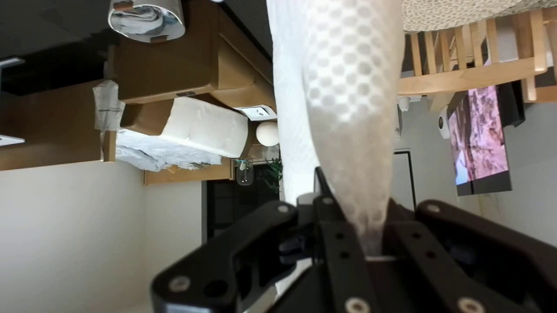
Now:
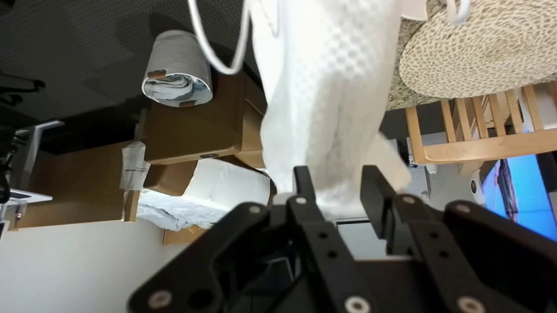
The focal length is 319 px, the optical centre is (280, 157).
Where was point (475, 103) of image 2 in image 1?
[442, 37]
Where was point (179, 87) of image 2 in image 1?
[149, 20]
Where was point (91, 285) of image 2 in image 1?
[76, 224]
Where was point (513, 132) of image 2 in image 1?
[473, 65]
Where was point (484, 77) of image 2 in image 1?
[448, 10]
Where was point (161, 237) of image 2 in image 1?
[141, 177]
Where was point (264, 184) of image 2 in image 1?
[242, 123]
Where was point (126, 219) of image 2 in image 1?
[105, 159]
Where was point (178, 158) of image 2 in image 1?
[154, 97]
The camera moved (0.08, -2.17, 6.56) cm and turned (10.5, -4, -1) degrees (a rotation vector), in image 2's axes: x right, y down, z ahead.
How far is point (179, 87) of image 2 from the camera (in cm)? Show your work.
In image 1: (149, 20)
Lens distortion: small
Corrected for the turn = (149, 20) rotated by (-10.5, 4, 1) degrees = (183, 85)
Shift in x = 183 - 179 = 4 px, too small to triangulate
Estimated depth: about 193.4 cm
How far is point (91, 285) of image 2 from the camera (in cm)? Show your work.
In image 1: (76, 224)
Lens distortion: small
Corrected for the turn = (76, 224) rotated by (-10.5, 4, 1) degrees = (94, 280)
Shift in y = 280 - 285 = -5 px, too small to triangulate
Estimated depth: about 344.1 cm
